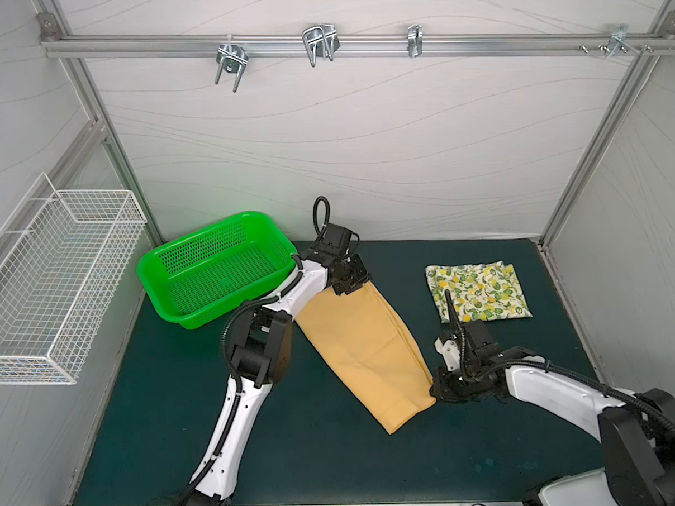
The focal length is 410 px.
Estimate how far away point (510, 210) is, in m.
1.193
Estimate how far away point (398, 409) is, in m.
0.884
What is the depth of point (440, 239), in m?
1.265
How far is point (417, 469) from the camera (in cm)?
83.4
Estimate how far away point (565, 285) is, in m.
1.205
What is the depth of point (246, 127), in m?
0.984
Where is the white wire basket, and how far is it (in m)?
(60, 265), 0.756 m
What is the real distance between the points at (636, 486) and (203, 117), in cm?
102.6
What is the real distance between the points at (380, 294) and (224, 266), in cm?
45.2
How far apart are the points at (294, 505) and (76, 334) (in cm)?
50.9
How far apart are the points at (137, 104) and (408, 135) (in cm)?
63.9
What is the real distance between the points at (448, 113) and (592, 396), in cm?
70.3
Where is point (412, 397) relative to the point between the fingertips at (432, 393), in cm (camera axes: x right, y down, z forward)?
-4.7, 0.5, -1.3
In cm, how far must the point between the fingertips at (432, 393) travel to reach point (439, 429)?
7.5
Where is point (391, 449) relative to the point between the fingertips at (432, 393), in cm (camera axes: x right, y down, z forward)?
-9.9, 10.2, -5.4
